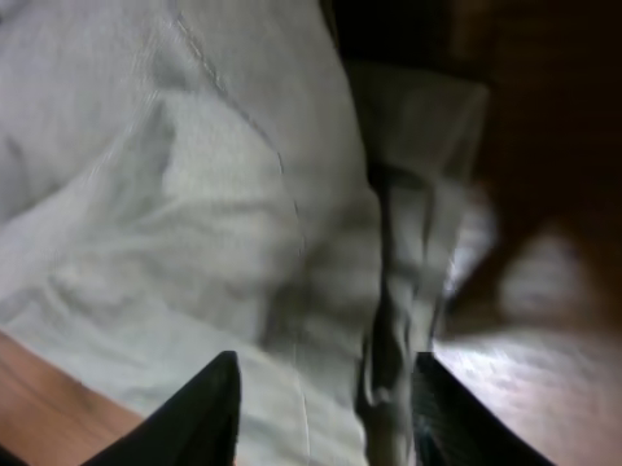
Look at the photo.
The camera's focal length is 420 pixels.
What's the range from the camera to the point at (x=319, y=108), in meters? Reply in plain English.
The point at (x=319, y=108) is at a depth of 0.086 meters.
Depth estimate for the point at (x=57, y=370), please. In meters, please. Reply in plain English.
The depth of the point at (x=57, y=370) is 0.235 meters.
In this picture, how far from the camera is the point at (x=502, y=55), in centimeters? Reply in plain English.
The z-distance from the camera to the point at (x=502, y=55) is 7.0 centimeters.
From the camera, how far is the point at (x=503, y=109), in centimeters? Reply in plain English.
Along the camera's viewing axis, the point at (x=503, y=109) is 7.4 centimeters out.
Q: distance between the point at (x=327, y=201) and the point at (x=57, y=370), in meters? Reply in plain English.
The actual distance between the point at (x=327, y=201) and the point at (x=57, y=370) is close to 0.216 meters.
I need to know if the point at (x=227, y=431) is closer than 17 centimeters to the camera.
yes
